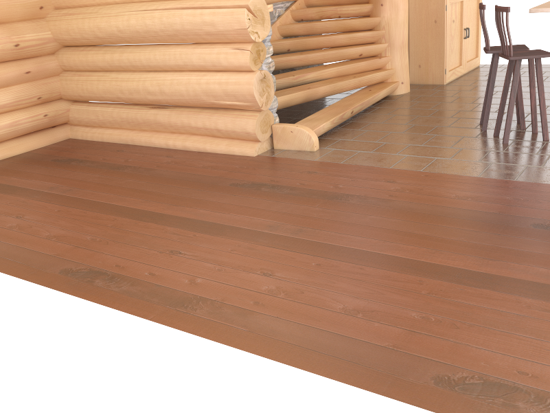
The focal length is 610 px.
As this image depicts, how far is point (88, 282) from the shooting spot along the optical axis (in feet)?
13.1

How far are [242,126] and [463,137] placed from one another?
2.35 metres

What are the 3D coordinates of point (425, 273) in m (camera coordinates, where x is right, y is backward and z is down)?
(0.92, -3.73, 0.41)

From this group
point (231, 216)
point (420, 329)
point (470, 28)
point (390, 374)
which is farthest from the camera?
point (470, 28)

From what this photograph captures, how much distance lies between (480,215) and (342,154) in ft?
6.75

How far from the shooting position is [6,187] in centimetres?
624

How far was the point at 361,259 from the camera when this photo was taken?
3.98 meters

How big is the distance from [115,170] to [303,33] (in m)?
3.78

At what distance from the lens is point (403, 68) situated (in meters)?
8.91

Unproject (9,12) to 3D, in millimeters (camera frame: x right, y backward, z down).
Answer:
(-3172, -7245, -2317)

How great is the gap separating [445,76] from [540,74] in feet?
11.4

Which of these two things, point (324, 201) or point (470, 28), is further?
point (470, 28)

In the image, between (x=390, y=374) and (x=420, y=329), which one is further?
(x=420, y=329)

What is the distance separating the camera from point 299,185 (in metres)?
5.47

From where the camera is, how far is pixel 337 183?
5437 millimetres

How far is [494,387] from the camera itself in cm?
268

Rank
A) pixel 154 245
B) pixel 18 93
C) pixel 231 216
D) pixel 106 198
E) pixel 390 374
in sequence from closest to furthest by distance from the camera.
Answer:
pixel 390 374
pixel 154 245
pixel 231 216
pixel 106 198
pixel 18 93

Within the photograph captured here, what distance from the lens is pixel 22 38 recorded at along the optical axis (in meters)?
7.31

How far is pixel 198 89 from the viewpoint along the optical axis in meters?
6.63

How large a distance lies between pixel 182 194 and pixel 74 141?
3070 millimetres

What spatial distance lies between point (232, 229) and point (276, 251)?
57cm

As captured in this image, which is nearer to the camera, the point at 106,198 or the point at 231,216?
the point at 231,216

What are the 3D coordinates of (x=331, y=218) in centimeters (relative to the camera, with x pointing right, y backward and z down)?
(44, -469, 9)
